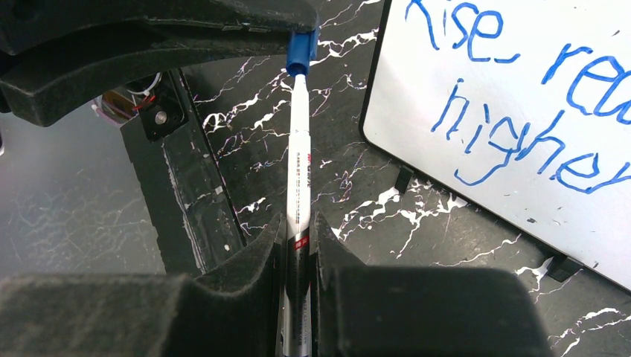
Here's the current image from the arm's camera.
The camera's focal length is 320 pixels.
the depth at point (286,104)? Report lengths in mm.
413 mm
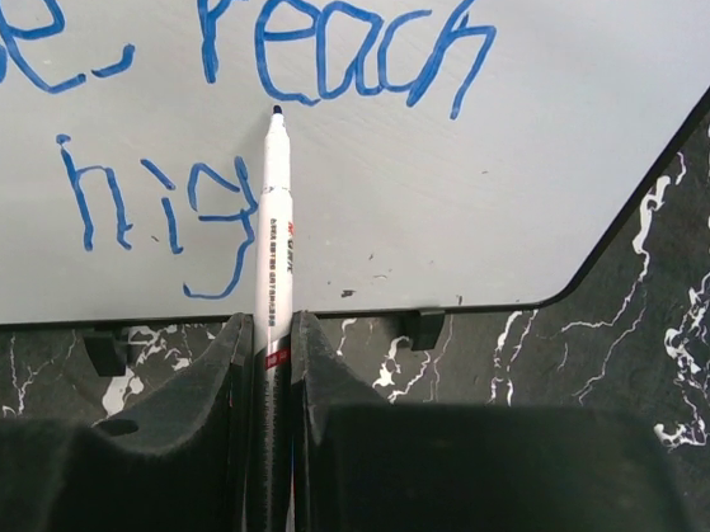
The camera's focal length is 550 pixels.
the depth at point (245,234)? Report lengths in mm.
220 mm
